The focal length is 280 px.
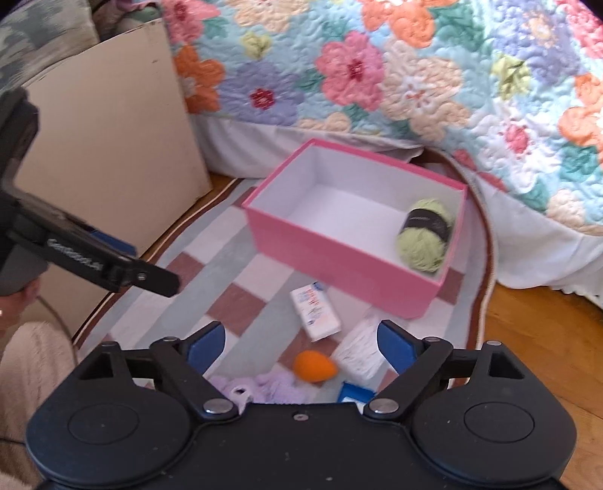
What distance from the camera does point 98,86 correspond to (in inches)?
10.46

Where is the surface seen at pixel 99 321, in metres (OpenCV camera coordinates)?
(-0.360, 0.107, 0.398)

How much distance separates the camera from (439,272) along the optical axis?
0.36 m

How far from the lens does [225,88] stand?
1.470ft

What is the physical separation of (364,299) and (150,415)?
1.211ft

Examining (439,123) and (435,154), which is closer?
(439,123)

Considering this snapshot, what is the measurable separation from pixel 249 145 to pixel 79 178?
13.48 inches

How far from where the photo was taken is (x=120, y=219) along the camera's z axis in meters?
0.41

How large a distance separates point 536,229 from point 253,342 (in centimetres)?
45.2

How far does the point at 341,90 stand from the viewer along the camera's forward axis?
0.45 meters

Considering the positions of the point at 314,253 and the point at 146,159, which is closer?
the point at 314,253

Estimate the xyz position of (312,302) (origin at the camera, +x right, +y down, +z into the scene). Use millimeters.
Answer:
(16, 56, 384)

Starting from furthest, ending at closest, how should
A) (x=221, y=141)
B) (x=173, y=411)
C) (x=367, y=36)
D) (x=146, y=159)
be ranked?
(x=221, y=141), (x=146, y=159), (x=367, y=36), (x=173, y=411)

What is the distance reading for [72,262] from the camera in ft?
0.37

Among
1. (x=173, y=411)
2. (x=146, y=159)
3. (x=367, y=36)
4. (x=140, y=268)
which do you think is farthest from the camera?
(x=146, y=159)

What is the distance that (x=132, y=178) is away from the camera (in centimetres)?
40.2

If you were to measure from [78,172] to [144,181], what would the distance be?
5.36 inches

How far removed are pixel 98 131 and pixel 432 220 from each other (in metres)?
0.52

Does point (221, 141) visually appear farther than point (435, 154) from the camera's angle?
Yes

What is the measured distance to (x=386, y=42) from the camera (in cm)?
29.7

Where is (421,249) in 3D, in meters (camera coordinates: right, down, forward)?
(0.173, -0.017, 0.378)

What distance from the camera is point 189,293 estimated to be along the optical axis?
1.401 ft

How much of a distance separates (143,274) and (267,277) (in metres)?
0.28
